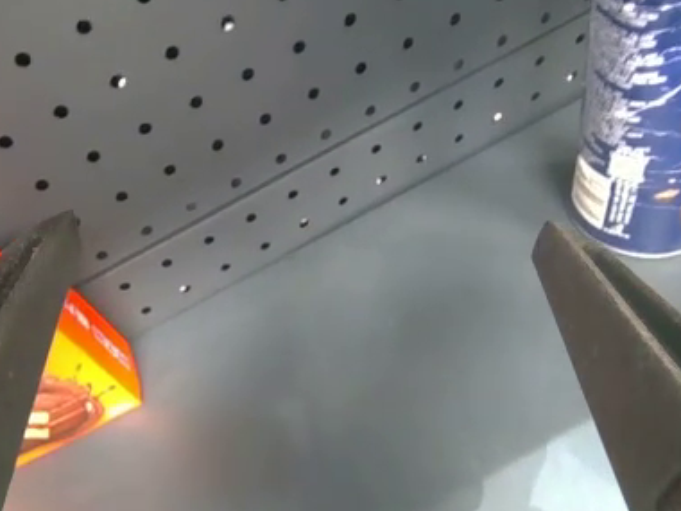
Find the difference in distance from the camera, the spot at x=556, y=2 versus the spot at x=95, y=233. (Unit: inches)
By about 2.0 in.

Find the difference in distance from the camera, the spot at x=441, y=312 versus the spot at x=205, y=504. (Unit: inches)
By about 1.6 in.

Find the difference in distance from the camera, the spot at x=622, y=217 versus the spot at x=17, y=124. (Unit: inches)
By about 2.8 in.

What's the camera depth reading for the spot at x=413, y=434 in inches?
Roughly 10.2 in.

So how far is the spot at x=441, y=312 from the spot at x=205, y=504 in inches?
I get 5.6 in.

